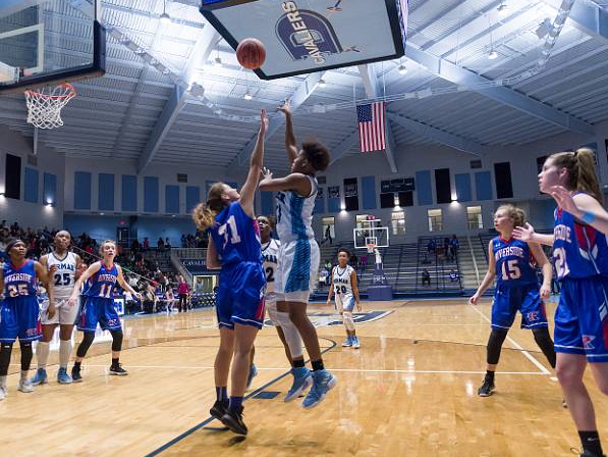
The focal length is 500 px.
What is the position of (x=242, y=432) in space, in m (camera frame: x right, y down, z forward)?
(-0.42, 1.39, 3.40)

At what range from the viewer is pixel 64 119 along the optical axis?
2264cm

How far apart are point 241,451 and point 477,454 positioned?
149cm

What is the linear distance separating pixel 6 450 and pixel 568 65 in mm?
22042

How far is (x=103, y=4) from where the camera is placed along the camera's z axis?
1491 cm

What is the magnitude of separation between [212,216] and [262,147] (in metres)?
0.66

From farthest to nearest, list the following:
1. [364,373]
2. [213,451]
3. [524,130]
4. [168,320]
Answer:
[524,130]
[168,320]
[364,373]
[213,451]

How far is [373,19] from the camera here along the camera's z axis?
28.6 ft

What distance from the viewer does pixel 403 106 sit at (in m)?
25.3

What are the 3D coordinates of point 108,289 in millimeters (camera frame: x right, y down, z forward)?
(-2519, 780, 6324)

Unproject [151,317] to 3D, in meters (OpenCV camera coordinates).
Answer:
(-5.55, 3.23, 17.89)

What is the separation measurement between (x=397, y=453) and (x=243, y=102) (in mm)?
20950

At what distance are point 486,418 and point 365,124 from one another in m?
18.0

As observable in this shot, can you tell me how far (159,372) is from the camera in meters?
6.47

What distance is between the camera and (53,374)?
6436 mm

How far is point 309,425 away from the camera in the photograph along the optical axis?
3.87 metres

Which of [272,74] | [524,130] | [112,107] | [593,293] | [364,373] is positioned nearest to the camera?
[593,293]

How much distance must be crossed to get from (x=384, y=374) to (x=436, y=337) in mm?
4086

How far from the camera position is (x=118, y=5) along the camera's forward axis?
1501 cm

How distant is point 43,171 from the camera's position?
86.5 feet

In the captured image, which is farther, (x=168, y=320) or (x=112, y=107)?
(x=112, y=107)

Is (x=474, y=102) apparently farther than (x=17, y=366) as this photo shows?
Yes
